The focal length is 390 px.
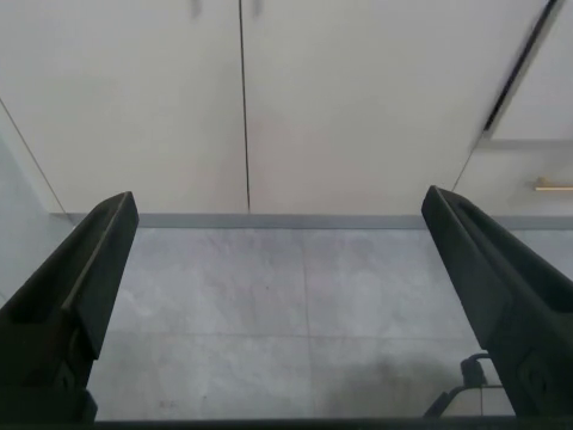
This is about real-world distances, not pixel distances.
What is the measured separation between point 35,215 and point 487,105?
35.39 inches

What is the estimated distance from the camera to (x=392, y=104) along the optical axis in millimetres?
668

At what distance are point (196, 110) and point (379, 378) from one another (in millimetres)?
617

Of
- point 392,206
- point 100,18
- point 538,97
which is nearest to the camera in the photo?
point 100,18

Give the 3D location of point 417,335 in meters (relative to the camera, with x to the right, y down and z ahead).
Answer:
(0.273, 0.253, 0.829)

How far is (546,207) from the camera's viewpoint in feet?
2.96

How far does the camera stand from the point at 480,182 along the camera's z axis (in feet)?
2.73

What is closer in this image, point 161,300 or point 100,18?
point 100,18

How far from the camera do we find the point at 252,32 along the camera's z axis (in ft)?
1.83

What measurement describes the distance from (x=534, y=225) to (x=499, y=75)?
52.9 cm

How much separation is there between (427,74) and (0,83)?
2.266 feet

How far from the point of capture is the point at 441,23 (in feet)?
1.87

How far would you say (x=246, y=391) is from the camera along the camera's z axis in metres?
0.74

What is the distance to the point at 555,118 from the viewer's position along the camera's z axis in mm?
722

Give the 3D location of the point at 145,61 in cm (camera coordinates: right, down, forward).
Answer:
(-22.0, -23.8, 57.8)

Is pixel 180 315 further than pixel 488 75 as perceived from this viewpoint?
Yes

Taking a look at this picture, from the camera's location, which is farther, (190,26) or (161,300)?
(161,300)

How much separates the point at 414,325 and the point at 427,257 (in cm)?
18.9

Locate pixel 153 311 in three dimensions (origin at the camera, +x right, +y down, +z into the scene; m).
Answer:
(-0.295, 0.212, 0.823)

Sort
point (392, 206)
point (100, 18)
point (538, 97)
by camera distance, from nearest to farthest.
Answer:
point (100, 18) < point (538, 97) < point (392, 206)

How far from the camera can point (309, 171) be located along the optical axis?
77.6 centimetres

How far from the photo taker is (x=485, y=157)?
776 mm

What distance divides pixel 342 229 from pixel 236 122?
1.451ft
